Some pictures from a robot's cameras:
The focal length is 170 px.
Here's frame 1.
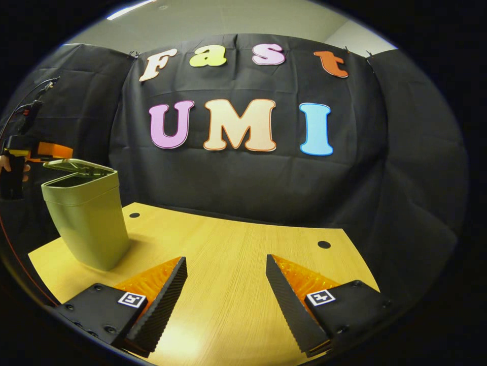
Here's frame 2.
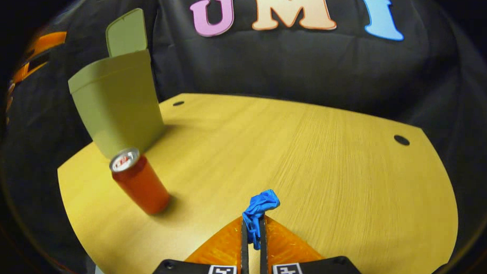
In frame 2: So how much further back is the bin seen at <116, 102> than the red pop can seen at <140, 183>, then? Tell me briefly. 9.6 centimeters behind.
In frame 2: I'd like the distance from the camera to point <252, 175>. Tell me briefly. 29.6 centimeters.
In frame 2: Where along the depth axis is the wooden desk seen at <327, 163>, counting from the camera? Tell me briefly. Estimated at 30.5 centimeters.
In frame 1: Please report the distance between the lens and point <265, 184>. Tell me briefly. About 79.4 centimeters.
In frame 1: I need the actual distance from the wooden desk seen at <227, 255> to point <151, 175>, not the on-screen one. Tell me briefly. I'd say 70.4 centimeters.
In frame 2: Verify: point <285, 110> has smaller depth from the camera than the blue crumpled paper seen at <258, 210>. no
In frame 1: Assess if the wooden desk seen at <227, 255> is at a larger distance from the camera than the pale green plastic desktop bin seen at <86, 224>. yes
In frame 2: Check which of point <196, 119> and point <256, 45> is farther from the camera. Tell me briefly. Looks like point <256, 45>.
